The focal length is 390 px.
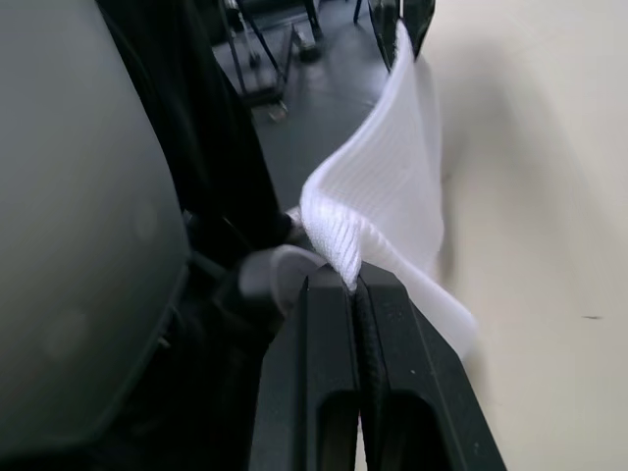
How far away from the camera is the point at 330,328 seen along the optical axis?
6.5 cm

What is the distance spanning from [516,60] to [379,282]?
34.2cm

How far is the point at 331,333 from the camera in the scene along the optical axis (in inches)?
2.51

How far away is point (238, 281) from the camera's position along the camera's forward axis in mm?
382

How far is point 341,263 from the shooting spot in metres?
0.08

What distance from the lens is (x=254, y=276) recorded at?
377mm

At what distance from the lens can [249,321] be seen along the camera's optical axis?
34.9cm

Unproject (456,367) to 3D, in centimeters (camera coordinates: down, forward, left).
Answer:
(2.2, 6.2, -2.4)

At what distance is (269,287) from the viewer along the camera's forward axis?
36.6 centimetres

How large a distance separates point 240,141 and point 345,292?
79.9cm

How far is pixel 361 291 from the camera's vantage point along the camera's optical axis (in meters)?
0.07

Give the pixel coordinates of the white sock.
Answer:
[383,195]

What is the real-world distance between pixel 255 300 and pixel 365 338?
0.31 metres

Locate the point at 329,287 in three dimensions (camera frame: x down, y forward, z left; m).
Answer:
(0.010, 0.074, -0.003)
